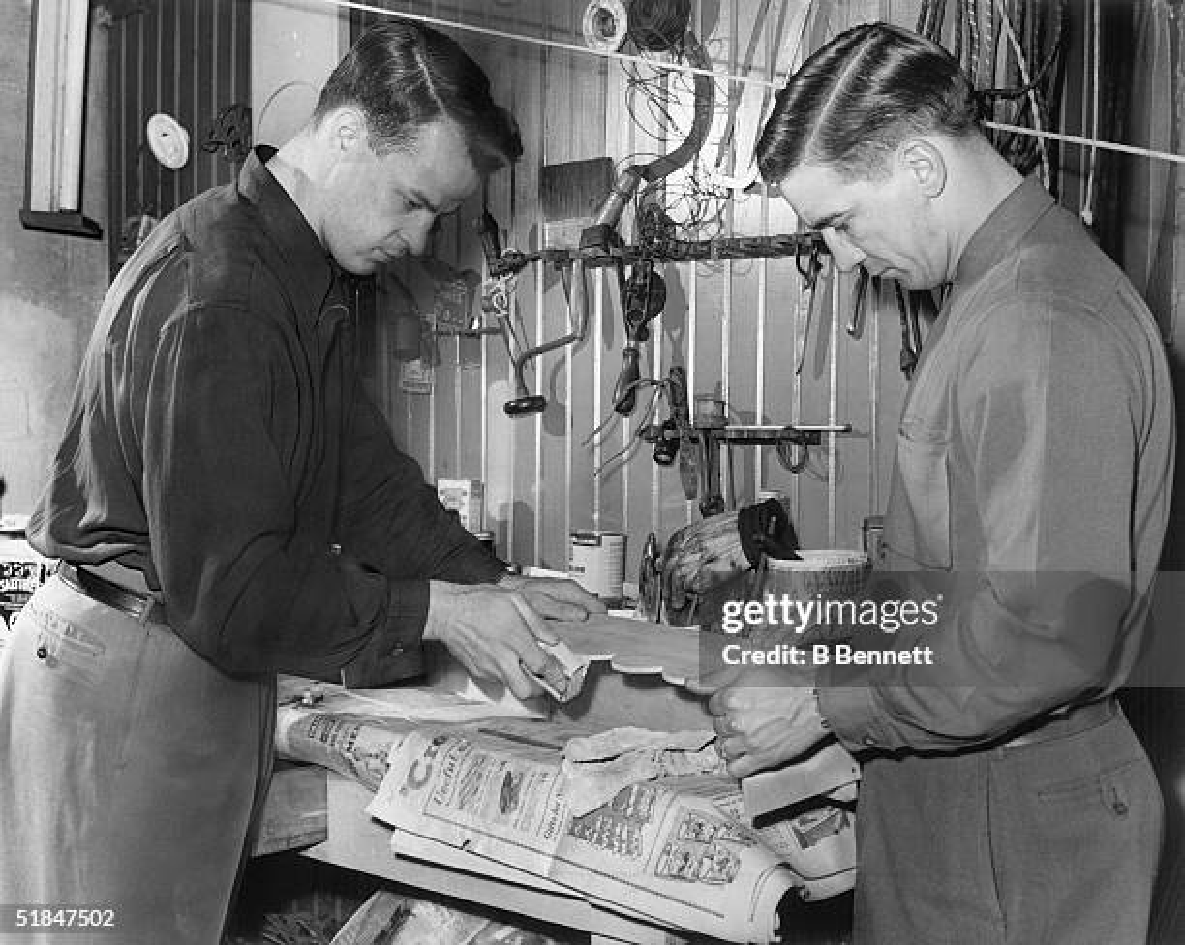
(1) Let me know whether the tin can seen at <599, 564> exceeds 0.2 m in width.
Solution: No.
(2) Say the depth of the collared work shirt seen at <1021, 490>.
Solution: Approximately 2.02 m.
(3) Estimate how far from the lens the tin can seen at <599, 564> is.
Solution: Close to 3.00 m.
